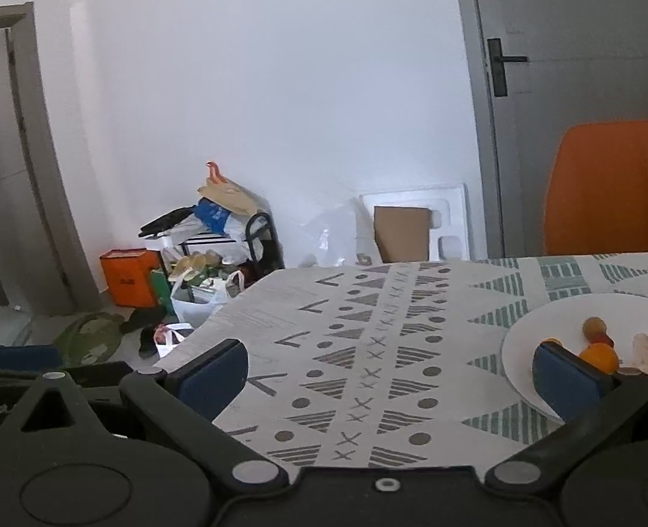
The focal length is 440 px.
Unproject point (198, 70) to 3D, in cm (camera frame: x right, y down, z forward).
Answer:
(-65.7, -94.9, 204.9)

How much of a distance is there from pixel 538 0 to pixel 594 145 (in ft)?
3.405

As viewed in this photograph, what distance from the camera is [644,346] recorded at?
30.0 cm

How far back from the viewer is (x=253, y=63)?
75.91 inches

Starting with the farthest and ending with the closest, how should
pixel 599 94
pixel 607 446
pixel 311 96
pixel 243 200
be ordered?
pixel 243 200
pixel 311 96
pixel 599 94
pixel 607 446

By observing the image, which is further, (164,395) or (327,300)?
(327,300)

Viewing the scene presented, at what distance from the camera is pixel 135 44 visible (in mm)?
2123

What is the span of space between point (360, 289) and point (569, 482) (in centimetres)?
60.3

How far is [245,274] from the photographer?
81.46 inches

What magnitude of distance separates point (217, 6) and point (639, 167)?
1953mm

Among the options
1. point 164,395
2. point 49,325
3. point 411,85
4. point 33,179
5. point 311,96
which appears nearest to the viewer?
point 164,395

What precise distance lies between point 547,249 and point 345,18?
142.1 cm

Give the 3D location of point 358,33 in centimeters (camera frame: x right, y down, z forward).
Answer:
(12.1, -96.0, 169.6)

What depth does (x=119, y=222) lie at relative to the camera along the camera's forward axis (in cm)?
266.6

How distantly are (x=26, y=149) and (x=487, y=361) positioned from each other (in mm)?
3003

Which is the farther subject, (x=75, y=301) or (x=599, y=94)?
(x=75, y=301)

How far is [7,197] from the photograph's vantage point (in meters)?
2.500

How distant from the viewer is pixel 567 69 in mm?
1427

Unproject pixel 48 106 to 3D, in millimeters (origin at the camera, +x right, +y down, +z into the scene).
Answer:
(-1782, -940, 2316)

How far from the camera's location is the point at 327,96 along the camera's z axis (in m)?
1.861

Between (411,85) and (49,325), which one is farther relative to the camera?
(49,325)

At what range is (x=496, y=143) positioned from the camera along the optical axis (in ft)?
5.445

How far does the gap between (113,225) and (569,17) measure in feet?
9.082
